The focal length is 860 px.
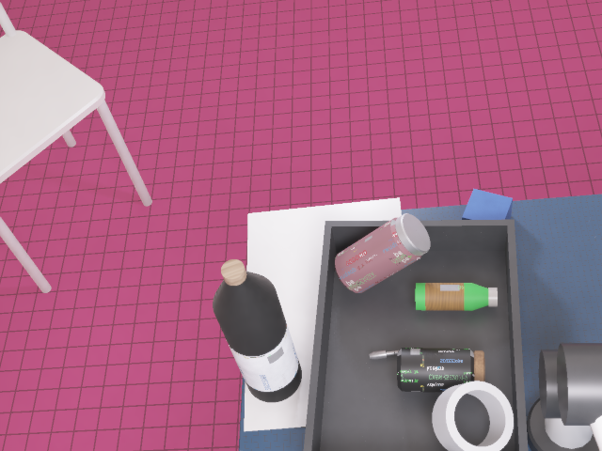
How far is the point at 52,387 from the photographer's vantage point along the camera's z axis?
7.267ft

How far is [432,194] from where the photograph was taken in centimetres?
239.6

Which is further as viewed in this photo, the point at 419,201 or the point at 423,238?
the point at 419,201

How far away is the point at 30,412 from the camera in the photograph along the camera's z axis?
7.162 feet

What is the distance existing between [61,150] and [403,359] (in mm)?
1766

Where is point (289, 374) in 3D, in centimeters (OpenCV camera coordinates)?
(-1.7, 21.9, 126.5)

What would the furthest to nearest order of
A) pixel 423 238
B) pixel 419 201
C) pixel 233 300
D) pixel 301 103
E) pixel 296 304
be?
pixel 301 103, pixel 419 201, pixel 296 304, pixel 423 238, pixel 233 300

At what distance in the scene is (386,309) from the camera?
1.372 metres

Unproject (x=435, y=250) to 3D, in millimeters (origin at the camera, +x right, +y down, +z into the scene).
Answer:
(222, 41, 1421)

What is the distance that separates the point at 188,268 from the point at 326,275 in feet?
3.578

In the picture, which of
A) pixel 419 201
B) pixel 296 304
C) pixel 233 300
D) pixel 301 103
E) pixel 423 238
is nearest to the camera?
pixel 233 300

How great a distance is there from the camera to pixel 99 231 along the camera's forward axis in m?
2.492

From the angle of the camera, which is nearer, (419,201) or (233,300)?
(233,300)

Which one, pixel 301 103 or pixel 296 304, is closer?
pixel 296 304

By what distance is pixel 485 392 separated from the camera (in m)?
1.186

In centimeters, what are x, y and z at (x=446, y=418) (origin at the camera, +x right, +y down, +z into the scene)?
(19.5, 26.0, 115.6)

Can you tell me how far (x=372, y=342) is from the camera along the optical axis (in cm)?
134.1

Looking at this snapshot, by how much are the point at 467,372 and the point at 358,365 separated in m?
0.178

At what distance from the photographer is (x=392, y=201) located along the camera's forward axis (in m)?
1.497

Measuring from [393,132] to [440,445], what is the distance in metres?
1.449

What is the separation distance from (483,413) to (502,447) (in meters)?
0.089

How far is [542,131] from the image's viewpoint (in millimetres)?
2472

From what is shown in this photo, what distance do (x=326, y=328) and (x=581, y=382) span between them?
20.72 inches
